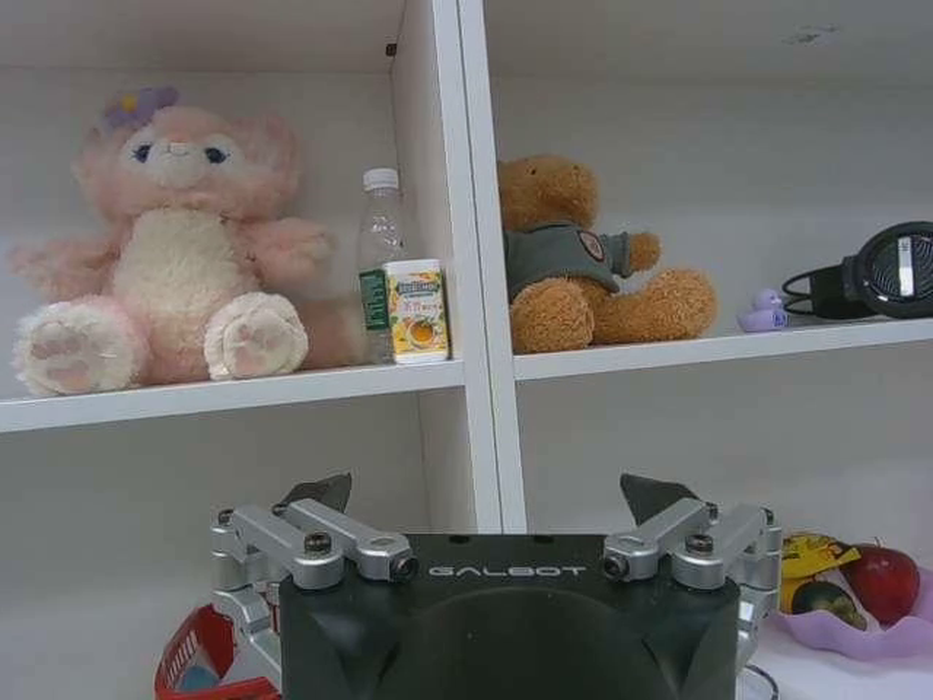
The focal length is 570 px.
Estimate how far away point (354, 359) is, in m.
0.56
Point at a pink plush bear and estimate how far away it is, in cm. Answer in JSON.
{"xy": [164, 299], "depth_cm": 44.8}
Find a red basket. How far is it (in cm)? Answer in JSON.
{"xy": [206, 630], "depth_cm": 55.4}
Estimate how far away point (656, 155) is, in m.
0.71
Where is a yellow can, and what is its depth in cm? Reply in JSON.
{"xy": [413, 280], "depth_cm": 43.5}
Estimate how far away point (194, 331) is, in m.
0.45
